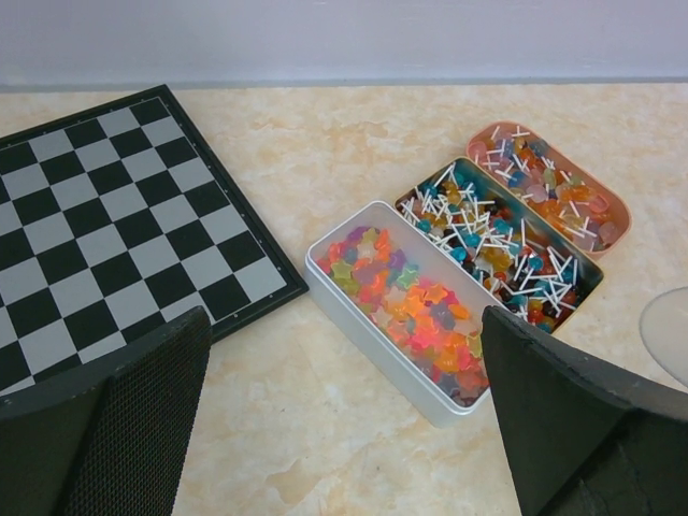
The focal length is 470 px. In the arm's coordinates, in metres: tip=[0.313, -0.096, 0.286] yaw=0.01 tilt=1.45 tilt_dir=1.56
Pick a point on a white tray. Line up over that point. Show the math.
White tray: at (406, 304)
Where the gripper would land: (311, 465)
Gap right in the image ≈ 0.083 m
Gap up in the image ≈ 0.139 m
Image right, in the arm's axes = (cos(yaw), sin(yaw)) = (cos(0.01), sin(0.01)) = (1.000, 0.010)
Image up, in the arm's axes = (-sin(yaw), cos(yaw)) = (-0.010, 1.000)
Move = gap right * image right + gap up * image up = 0.083 * (1.000, 0.010) + 0.139 * (-0.010, 1.000) = (0.082, 0.140) m
New position = tip + move = (0.313, -0.096) + (0.082, 0.140) = (0.395, 0.044) m
Length of the move = sqrt(0.082^2 + 0.140^2) = 0.162 m
Lined up already (within 0.02 m)? 0.162 >= 0.02, so no
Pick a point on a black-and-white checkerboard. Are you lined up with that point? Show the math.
Black-and-white checkerboard: at (44, 226)
Where the gripper would land: (311, 465)
Gap right in the image ≈ -0.260 m
Gap up in the image ≈ 0.199 m
Image right, in the arm's axes = (cos(yaw), sin(yaw)) = (cos(0.01), sin(0.01)) = (1.000, 0.010)
Image up, in the arm's axes = (-sin(yaw), cos(yaw)) = (-0.010, 1.000)
Move = gap right * image right + gap up * image up = -0.260 * (1.000, 0.010) + 0.199 * (-0.010, 1.000) = (-0.262, 0.196) m
New position = tip + move = (0.313, -0.096) + (-0.262, 0.196) = (0.051, 0.100) m
Length of the move = sqrt((-0.262)^2 + 0.196^2) = 0.327 m
Lined up (within 0.02 m)? 0.327 >= 0.02, so no
